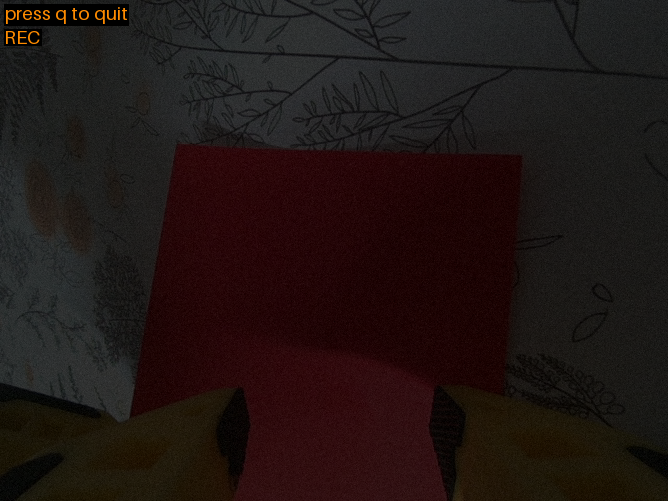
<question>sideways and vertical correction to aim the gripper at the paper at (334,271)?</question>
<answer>left: 2 millimeters / up: 23 millimeters</answer>
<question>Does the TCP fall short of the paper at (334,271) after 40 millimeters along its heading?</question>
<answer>no</answer>
